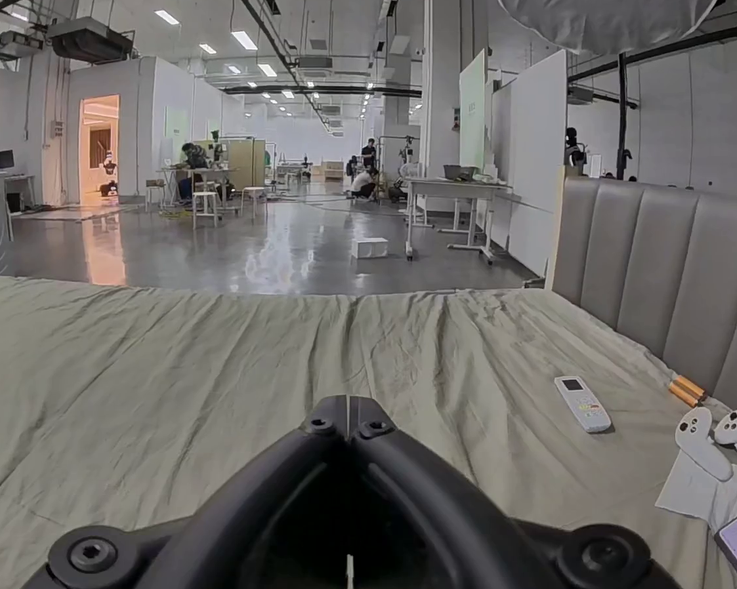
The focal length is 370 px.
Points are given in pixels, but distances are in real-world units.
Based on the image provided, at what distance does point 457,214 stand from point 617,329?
4.193m

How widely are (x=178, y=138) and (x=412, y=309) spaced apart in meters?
7.437

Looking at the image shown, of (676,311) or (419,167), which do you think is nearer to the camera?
(676,311)

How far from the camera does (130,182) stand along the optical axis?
233.78 inches

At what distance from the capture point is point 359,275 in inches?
113.89

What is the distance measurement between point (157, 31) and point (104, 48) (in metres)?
1.334

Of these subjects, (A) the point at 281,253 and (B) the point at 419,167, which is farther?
(B) the point at 419,167

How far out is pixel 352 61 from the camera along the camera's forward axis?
6.770m

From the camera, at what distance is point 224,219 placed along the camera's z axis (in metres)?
5.027

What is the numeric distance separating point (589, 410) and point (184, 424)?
59.3 centimetres

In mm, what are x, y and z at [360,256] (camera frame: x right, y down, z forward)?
(-70, -338, 3344)

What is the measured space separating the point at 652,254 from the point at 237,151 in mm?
6845

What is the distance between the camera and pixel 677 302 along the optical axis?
58.1 centimetres

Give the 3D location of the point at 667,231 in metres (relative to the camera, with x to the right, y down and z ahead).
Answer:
(0.616, -0.105, 0.601)

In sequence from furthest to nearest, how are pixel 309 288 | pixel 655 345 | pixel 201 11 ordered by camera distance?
pixel 201 11 > pixel 309 288 > pixel 655 345

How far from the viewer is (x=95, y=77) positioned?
5107mm

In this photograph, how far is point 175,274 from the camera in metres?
2.775

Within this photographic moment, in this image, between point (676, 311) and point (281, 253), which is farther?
point (281, 253)

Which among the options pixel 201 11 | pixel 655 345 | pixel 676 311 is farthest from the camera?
pixel 201 11

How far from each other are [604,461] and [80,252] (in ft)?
14.434

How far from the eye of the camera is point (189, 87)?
642.7cm

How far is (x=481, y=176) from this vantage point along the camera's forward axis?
346.9cm

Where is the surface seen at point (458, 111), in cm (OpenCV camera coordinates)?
(146.7, -286.9, 531.9)
